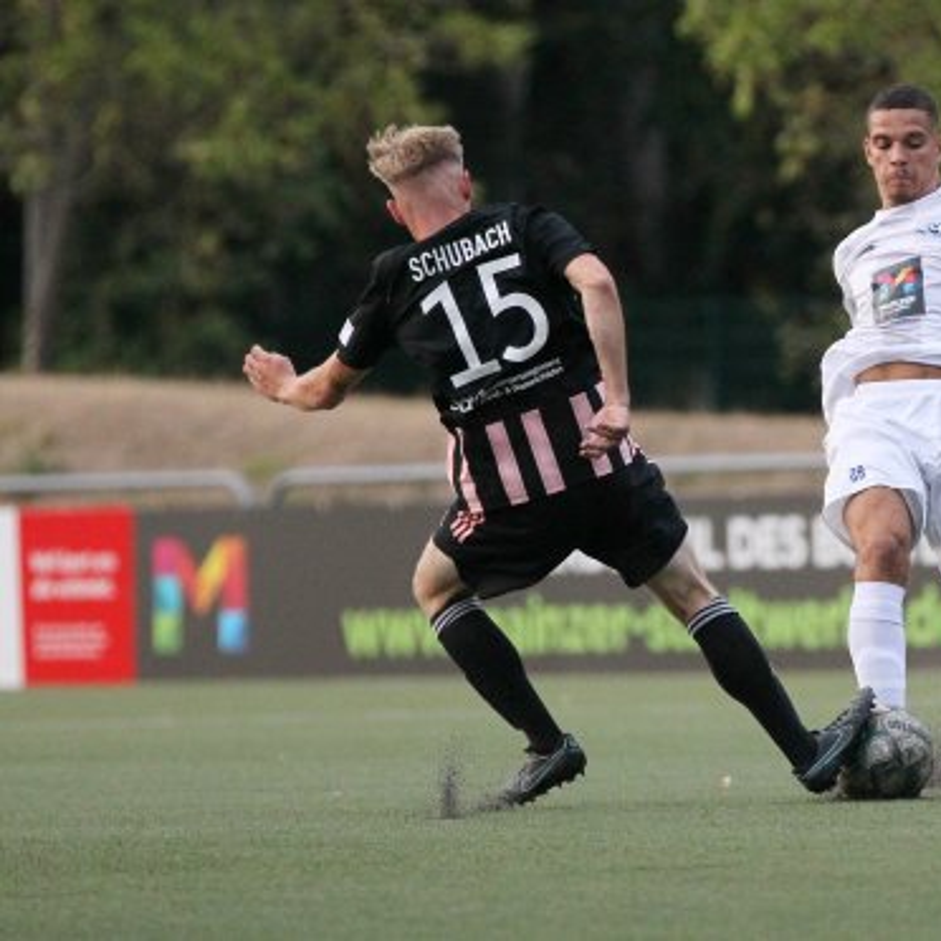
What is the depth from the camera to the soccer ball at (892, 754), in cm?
1915.6
